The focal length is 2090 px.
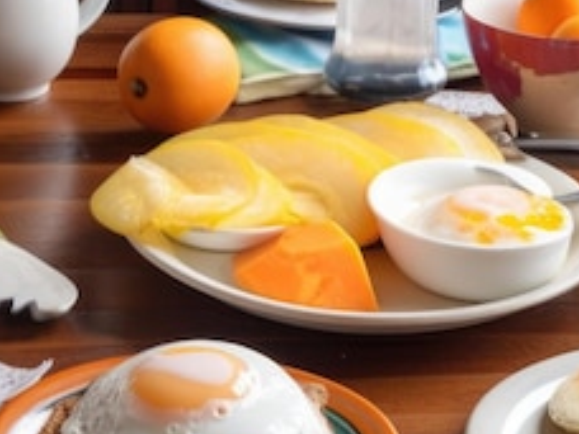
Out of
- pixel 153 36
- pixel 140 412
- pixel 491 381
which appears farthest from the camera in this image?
pixel 153 36

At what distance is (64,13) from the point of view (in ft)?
5.63

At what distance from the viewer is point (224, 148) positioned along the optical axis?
1.46 meters

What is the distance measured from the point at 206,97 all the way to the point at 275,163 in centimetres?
20

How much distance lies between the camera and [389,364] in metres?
1.31

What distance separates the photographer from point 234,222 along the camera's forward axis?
1.41 metres

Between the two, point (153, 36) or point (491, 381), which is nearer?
point (491, 381)

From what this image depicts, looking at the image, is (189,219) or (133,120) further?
(133,120)

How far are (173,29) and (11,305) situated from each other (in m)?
0.38

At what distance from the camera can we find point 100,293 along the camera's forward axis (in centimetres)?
138

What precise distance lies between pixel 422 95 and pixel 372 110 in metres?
0.16

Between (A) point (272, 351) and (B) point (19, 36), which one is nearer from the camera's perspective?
(A) point (272, 351)

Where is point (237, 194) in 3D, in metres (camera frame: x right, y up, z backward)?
(-0.04, 0.02, -1.43)

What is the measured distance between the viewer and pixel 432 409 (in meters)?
1.25

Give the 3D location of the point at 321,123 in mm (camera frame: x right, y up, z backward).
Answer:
(23, 69, -1539)

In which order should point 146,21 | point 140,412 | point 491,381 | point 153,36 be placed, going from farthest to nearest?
point 146,21 > point 153,36 > point 491,381 > point 140,412

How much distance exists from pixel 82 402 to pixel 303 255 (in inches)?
10.8

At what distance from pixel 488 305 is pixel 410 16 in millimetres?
501

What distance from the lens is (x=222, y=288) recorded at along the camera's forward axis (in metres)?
1.34

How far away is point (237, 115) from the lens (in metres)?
1.73

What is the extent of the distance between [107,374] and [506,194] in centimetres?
38

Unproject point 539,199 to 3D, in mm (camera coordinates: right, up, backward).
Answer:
(168, 12, -1419)

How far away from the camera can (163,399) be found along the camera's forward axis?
3.57 ft
